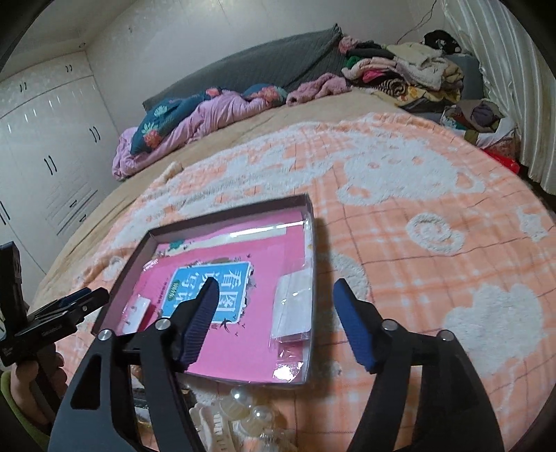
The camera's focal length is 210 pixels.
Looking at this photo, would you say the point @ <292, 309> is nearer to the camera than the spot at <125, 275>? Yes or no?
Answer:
Yes.
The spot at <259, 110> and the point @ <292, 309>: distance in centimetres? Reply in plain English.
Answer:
The Euclidean distance from the spot at <259, 110> to the point @ <292, 309> measures 142.0 cm.
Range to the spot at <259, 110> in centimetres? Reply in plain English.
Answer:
Along the camera's viewing axis, the spot at <259, 110> is 128.9 cm out.
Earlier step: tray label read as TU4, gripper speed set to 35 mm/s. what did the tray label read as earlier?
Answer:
TU4
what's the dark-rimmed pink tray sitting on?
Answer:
It's sitting on a bed with a patterned orange and white sheet.
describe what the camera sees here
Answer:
A bedroom with a shallow tray of a few flat items on a bed, black gripper parts in the foreground, and folded blankets and a pile of clothes at the back.
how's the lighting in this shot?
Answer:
Bright and fairly even
